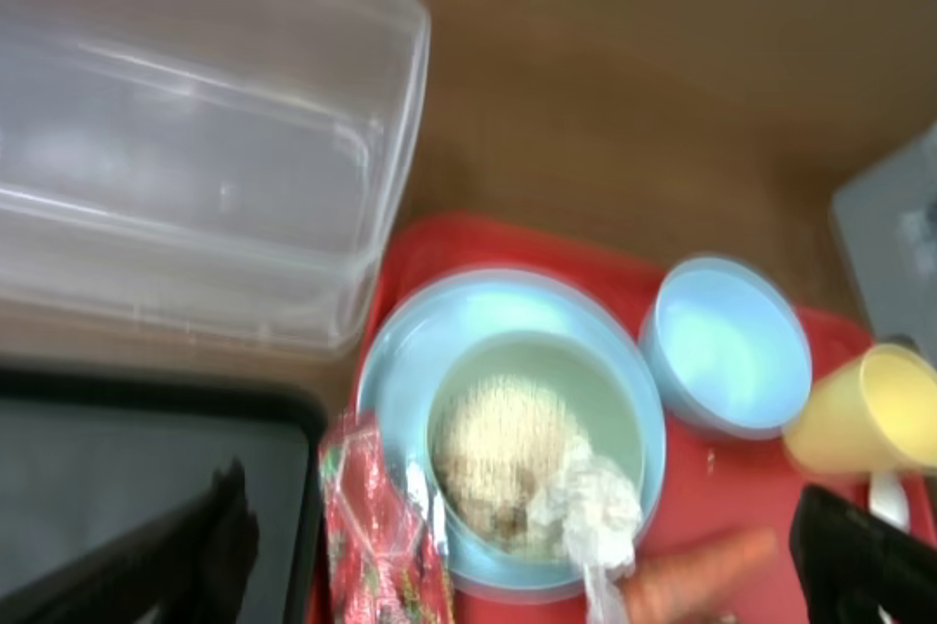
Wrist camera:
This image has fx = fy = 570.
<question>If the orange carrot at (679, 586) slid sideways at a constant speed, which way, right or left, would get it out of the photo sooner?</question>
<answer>right</answer>
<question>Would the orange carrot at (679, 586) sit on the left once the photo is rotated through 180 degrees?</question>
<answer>yes</answer>
